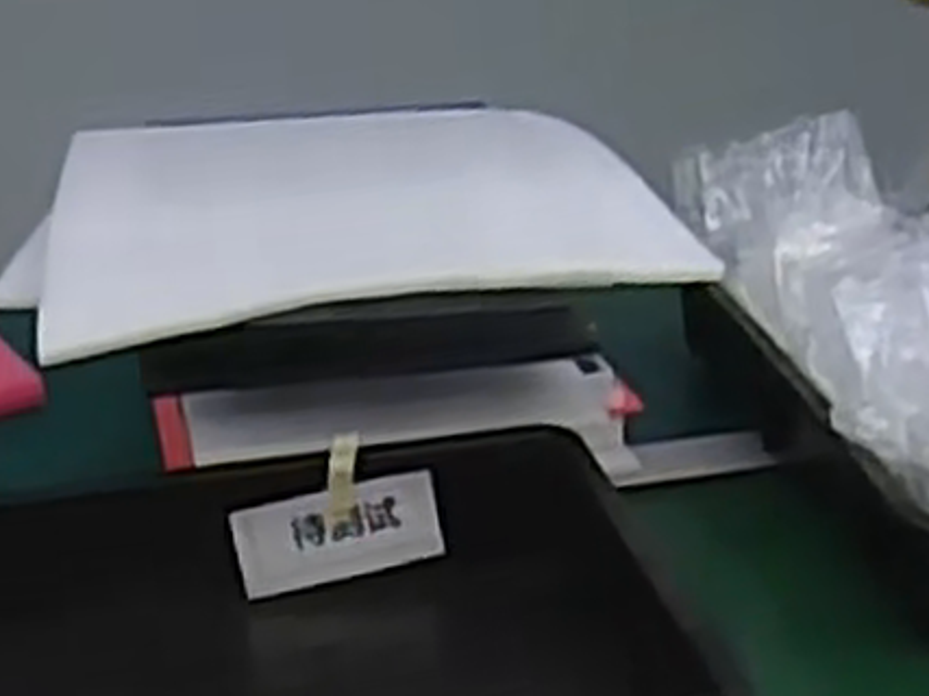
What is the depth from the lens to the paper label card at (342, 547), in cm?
89.3
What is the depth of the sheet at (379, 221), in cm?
97.5
